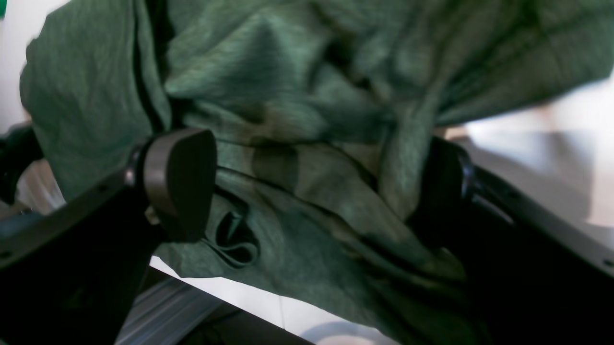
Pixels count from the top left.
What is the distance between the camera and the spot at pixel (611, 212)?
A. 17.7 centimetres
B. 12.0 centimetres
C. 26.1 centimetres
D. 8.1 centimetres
D
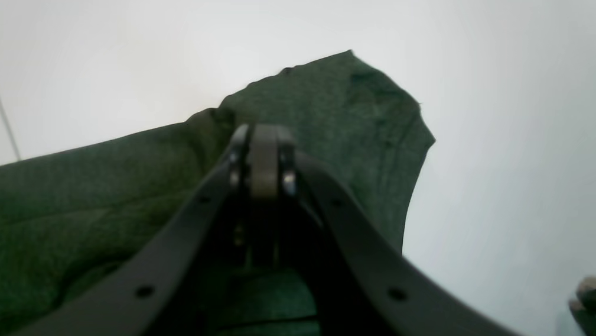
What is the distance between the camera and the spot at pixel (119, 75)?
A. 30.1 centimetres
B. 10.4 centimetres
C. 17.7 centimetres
C
